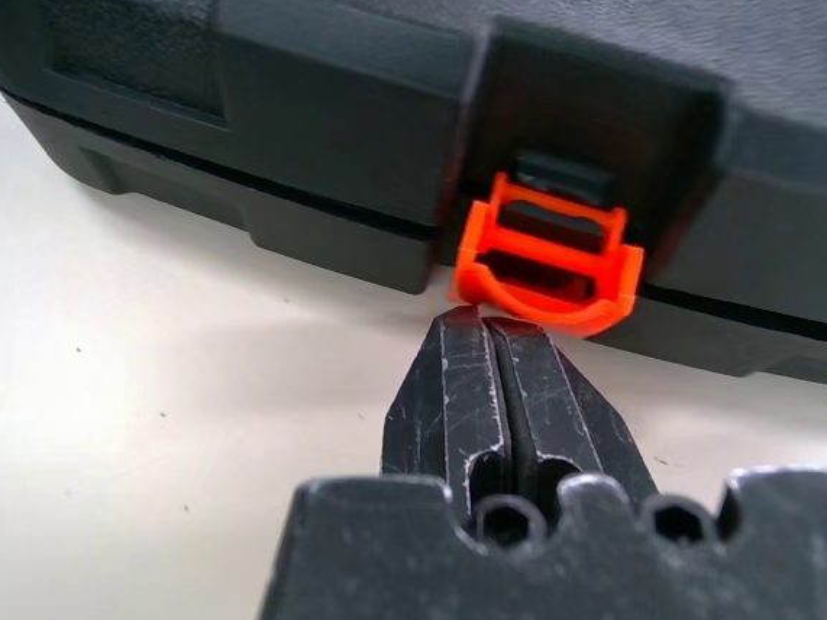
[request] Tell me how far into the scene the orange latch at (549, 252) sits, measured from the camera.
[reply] 0.089 metres
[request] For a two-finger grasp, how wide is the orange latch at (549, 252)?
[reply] 0.027 metres
